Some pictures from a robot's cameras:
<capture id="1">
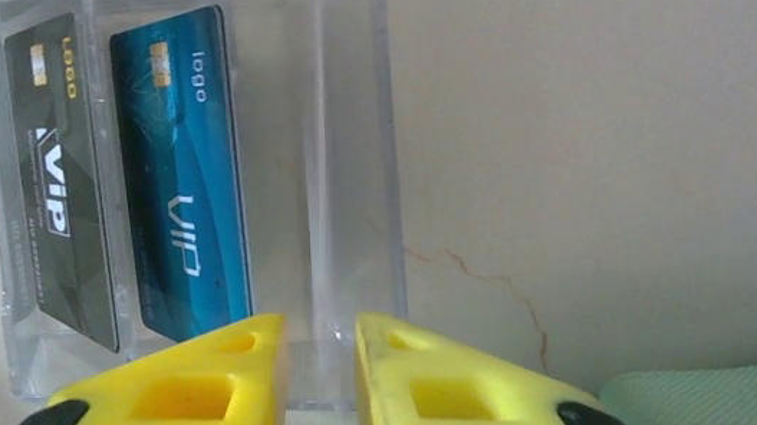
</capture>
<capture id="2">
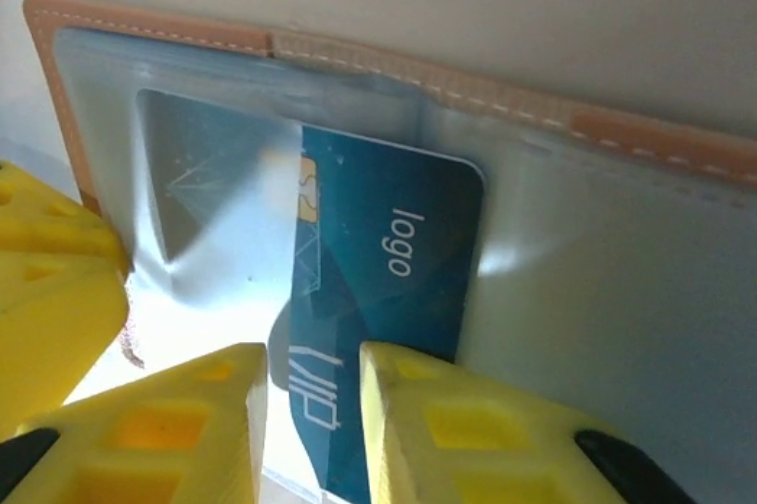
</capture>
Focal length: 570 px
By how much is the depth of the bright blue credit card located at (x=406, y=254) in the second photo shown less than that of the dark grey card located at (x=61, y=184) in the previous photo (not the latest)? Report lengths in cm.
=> 7.1 centimetres
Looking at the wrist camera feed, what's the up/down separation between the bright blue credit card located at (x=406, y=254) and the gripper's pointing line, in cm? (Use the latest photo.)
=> 2.5 centimetres up
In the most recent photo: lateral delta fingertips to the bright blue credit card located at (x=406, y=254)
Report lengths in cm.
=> 1.3 centimetres to the right
